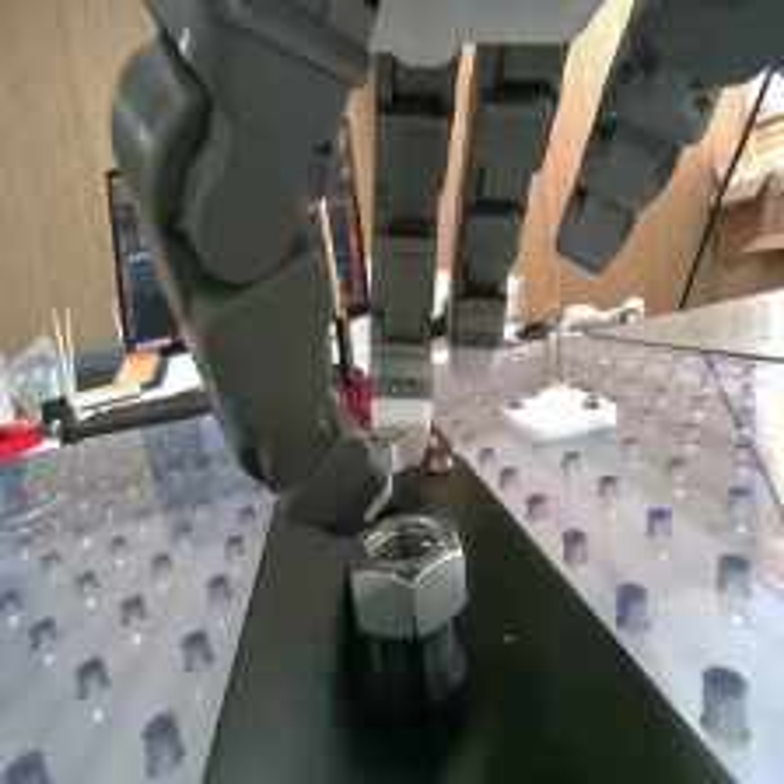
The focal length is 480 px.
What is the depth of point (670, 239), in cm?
284.4
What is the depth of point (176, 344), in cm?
103.1
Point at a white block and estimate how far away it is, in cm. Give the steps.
Position in the image: (561, 411)
Endpoints: (509, 425), (607, 401)
Apparent size = √((607 − 509)² + (425 − 401)²) = 101 px
True size ≈ 4.2 cm
Distance from the camera = focal length × true size / apparent size = 480 × 4.2 / 101 = 20.0 cm
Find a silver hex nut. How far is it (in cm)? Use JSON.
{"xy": [407, 579], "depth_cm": 7.4}
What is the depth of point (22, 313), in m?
2.468
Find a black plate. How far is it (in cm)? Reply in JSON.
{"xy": [523, 684], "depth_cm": 7.7}
